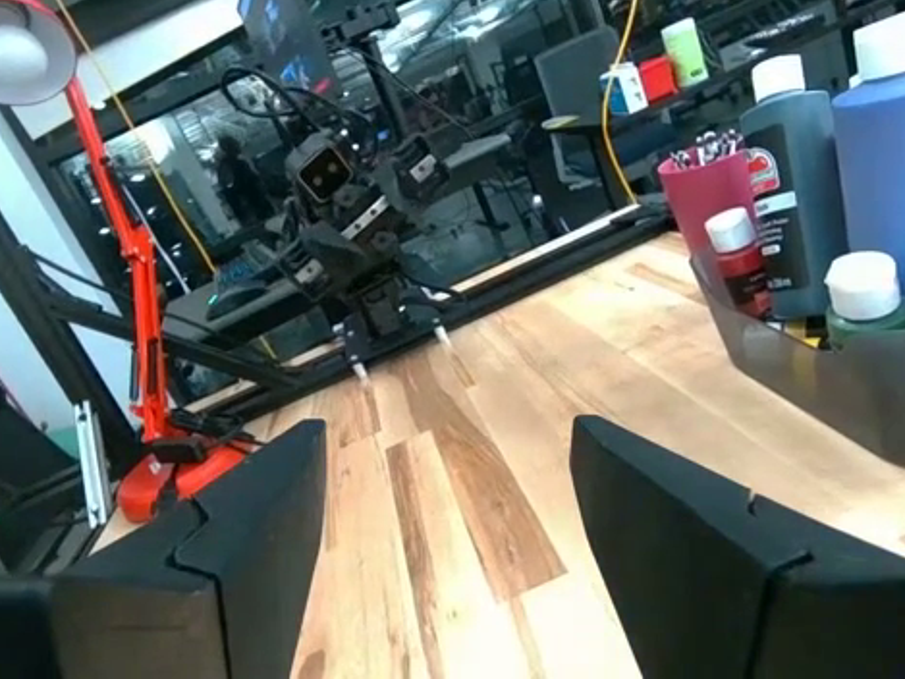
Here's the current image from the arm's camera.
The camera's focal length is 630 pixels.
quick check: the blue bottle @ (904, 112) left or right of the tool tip right
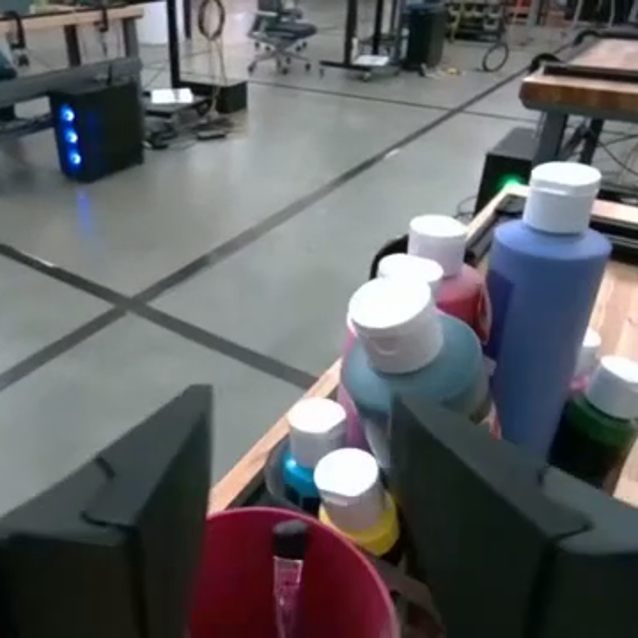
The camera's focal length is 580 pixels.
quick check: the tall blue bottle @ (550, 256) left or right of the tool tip right
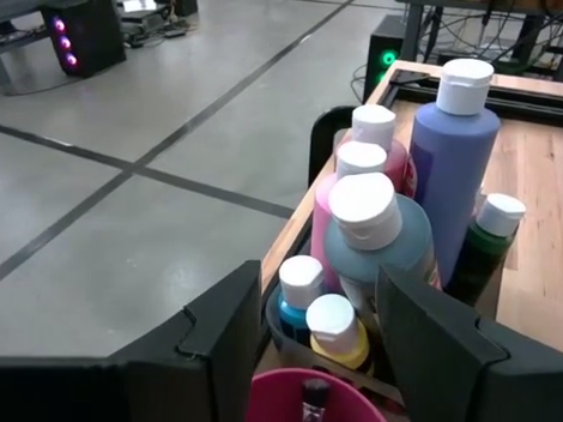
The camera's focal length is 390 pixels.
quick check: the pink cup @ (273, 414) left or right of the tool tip left
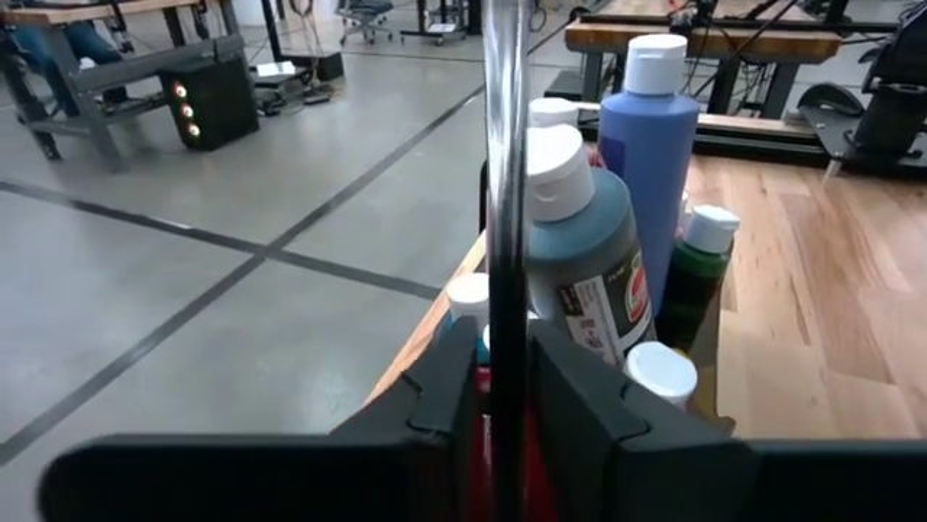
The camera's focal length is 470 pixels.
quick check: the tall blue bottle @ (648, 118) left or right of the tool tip right
